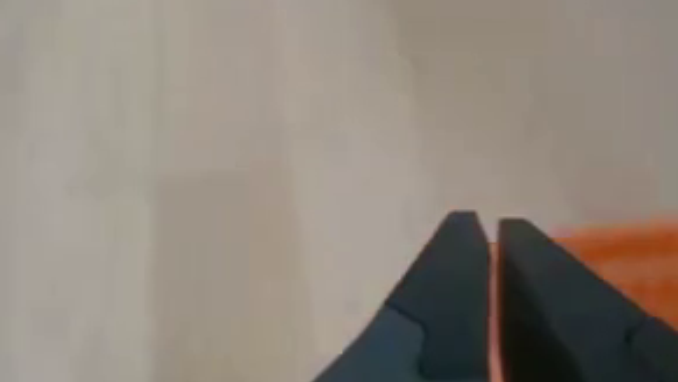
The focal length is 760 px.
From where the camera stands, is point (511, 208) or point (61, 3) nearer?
point (511, 208)

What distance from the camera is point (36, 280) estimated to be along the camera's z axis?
249mm

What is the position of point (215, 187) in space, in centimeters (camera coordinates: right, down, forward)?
(-4.1, -0.2, 26.3)

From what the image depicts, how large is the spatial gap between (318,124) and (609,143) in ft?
0.350

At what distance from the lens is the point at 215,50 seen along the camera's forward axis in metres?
0.292

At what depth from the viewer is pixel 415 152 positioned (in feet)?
0.879

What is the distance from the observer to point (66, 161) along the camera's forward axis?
0.883 feet

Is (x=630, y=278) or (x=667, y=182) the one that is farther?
(x=667, y=182)

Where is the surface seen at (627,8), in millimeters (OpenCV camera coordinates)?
(121, -76, 300)

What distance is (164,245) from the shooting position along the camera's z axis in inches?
9.96

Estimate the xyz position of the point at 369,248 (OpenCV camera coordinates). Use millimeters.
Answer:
(11, 18, 250)

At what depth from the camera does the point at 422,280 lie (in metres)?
0.084

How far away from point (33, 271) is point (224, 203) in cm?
6.1

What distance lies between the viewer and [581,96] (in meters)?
0.278

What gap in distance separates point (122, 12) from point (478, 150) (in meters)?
0.148

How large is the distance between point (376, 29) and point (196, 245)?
11.0cm

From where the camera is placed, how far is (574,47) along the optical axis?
0.952ft

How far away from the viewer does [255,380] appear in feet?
0.758

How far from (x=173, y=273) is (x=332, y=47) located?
104mm

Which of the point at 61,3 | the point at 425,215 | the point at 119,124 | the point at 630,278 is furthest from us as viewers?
the point at 61,3

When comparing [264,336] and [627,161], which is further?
[627,161]

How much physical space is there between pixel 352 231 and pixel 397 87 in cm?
6.2

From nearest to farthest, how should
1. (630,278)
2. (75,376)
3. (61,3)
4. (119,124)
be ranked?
(630,278) → (75,376) → (119,124) → (61,3)
